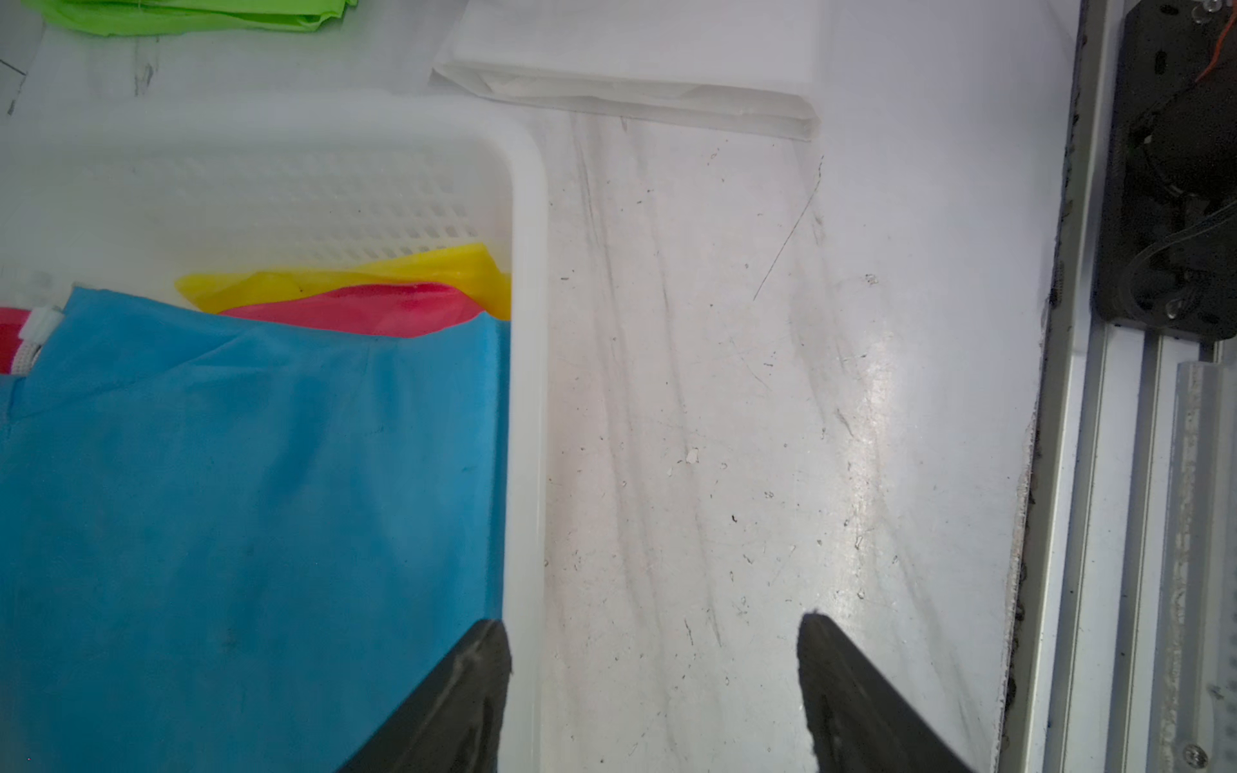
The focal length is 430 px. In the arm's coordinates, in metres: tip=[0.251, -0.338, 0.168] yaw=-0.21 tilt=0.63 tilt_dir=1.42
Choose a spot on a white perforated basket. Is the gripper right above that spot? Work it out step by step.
White perforated basket: at (143, 191)
Where the gripper would land: (645, 528)
Error right in the image ~ -0.229 m
Error up in the image ~ 0.150 m
Image right, in the arm's axes = (cos(yaw), sin(yaw)) = (cos(-0.21), sin(-0.21)) = (0.978, -0.208)
Image up, in the arm's axes = (-sin(yaw), cos(yaw)) = (0.208, 0.978)
Move = error right * image right + error up * image up = -0.229 * (0.978, -0.208) + 0.150 * (0.208, 0.978) = (-0.193, 0.194) m
New position = tip + move = (0.251, -0.338) + (-0.193, 0.194) = (0.058, -0.144) m
Distance to move = sqrt((-0.193)**2 + 0.194**2) = 0.274 m
Lined up (within 0.02 m)? 0.274 >= 0.02, so no
